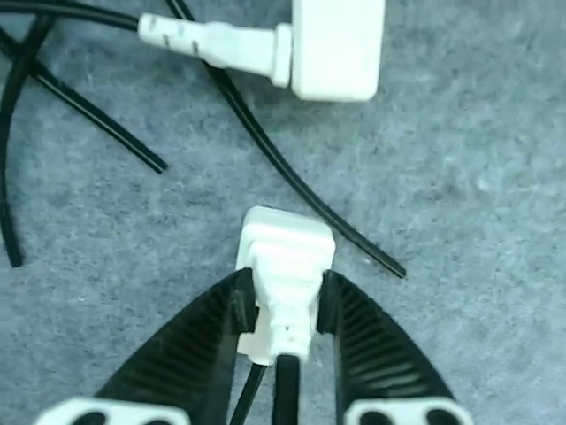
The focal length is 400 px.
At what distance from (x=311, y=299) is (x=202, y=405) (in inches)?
1.74

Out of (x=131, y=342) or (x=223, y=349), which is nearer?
(x=223, y=349)

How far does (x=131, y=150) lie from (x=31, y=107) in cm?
2.9

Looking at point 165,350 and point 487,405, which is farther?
point 487,405

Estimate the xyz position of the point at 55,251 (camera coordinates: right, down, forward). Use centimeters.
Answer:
(-7.7, 1.2, 13.0)

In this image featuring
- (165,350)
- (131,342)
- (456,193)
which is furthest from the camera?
(131,342)

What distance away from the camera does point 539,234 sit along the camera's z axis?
123 mm

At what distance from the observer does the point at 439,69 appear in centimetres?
10.4

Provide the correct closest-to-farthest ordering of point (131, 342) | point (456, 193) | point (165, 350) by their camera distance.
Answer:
1. point (165, 350)
2. point (456, 193)
3. point (131, 342)

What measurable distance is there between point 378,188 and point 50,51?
0.315 feet

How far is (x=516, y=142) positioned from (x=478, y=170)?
0.040 feet

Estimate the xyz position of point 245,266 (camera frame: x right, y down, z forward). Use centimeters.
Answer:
(-1.5, 1.7, 12.4)

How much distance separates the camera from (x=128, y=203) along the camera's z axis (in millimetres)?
122

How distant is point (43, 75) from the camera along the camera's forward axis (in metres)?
0.11

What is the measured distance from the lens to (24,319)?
0.464 ft

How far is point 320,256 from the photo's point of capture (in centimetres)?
12.0

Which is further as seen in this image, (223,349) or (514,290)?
(514,290)

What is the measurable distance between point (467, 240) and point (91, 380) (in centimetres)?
14.5

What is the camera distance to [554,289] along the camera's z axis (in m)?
0.13

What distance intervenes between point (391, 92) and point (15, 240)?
12.4 cm

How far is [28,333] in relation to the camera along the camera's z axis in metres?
0.14

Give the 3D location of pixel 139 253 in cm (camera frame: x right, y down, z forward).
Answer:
(-5.0, 1.3, 12.9)

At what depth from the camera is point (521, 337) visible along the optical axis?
0.14m
